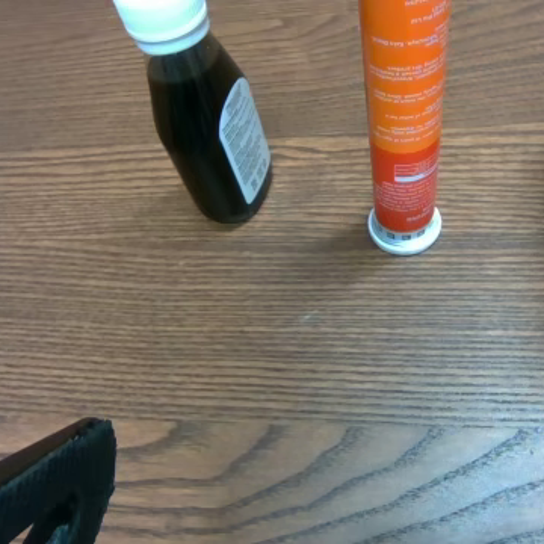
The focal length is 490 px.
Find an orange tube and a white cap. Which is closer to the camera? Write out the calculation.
Orange tube: pixel (404, 24), depth ≈ 13.7 cm
White cap: pixel (162, 30), depth ≈ 17.0 cm
Comparison: 13.7 < 17.0
Closer to the camera: orange tube
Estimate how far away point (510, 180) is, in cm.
24.7
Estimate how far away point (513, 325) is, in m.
0.205
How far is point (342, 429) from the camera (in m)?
0.189
